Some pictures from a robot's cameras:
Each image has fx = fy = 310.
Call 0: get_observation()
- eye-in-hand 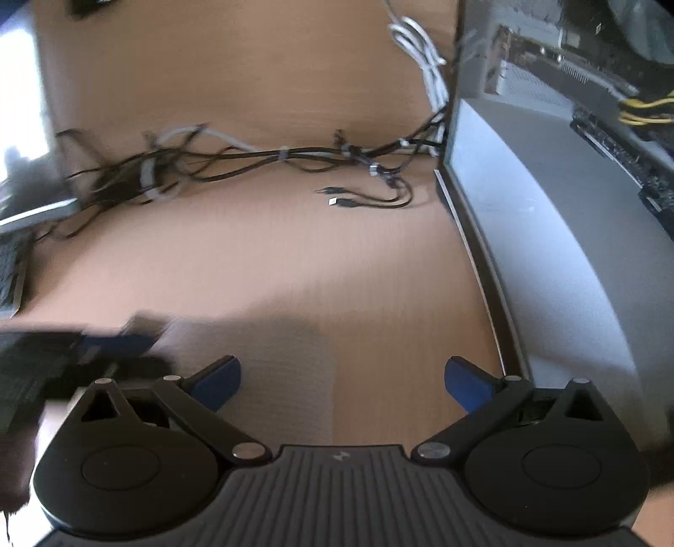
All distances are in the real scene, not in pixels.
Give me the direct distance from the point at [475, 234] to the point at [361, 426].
17.9 centimetres

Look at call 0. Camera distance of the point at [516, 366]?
17.4 centimetres

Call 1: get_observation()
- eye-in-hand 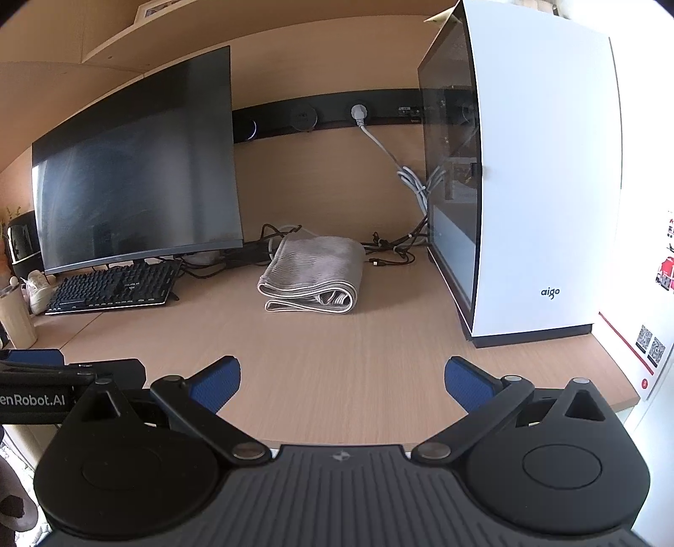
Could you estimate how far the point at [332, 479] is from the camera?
5.0 centimetres

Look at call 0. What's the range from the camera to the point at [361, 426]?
19.6 centimetres

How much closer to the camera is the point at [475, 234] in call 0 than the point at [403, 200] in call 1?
45.0 centimetres

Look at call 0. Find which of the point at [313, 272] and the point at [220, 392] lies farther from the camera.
The point at [313, 272]

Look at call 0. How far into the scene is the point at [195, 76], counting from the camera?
29.3 centimetres

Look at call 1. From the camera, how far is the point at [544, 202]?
28.3 centimetres

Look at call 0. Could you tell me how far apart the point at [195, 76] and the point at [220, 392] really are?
37.8 centimetres

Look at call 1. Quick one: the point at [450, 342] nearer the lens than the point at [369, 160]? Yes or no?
Yes

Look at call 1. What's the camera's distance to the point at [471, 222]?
33.4 centimetres

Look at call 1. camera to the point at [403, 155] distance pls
65.7 centimetres

